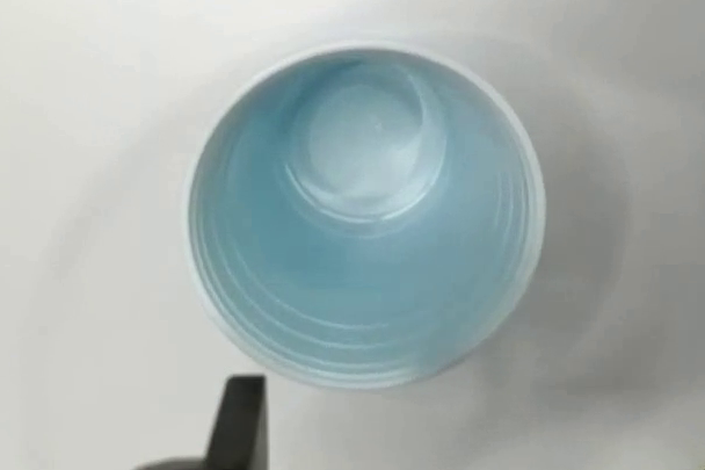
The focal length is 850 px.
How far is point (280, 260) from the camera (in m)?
0.283
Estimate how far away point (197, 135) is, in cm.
33.3
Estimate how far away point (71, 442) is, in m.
0.390
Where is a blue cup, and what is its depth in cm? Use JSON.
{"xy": [369, 202], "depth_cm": 33.2}
